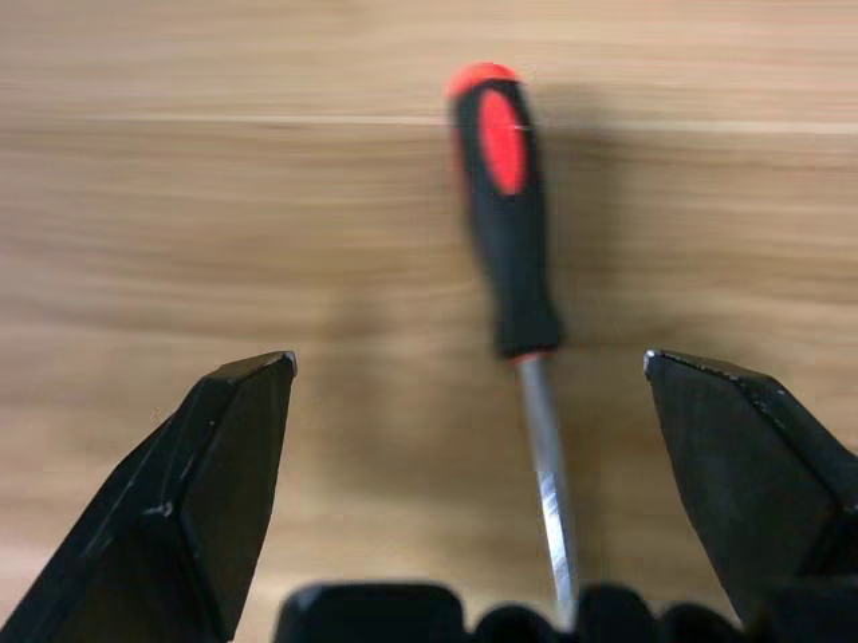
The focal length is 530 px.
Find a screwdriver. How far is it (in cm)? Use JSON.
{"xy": [492, 126], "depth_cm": 14.7}
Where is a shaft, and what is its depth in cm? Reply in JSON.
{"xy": [543, 427], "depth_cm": 13.0}
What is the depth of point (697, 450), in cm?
8.6
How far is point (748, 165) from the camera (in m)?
0.16
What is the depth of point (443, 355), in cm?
15.0
